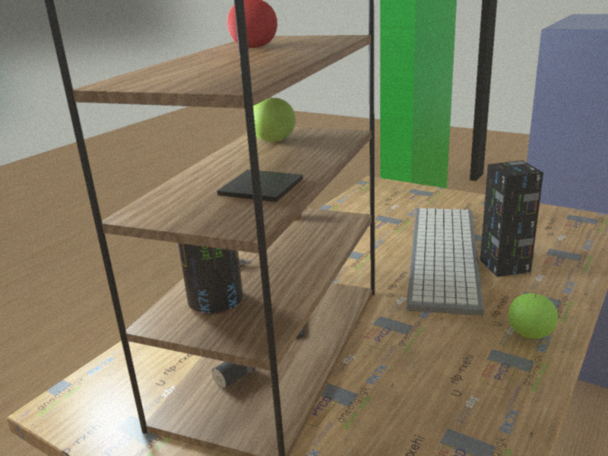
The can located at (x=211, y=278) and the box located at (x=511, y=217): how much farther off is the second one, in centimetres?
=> About 33.8 cm
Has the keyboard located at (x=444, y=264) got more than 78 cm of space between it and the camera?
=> Yes
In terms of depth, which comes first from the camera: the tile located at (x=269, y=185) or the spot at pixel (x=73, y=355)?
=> The tile located at (x=269, y=185)
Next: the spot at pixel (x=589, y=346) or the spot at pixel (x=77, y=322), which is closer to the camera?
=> The spot at pixel (x=589, y=346)
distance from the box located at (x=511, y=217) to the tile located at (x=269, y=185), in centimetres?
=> About 54.1 cm
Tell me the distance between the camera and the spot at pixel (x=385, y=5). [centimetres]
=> About 248.5 cm
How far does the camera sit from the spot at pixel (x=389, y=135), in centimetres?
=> About 271.2 cm
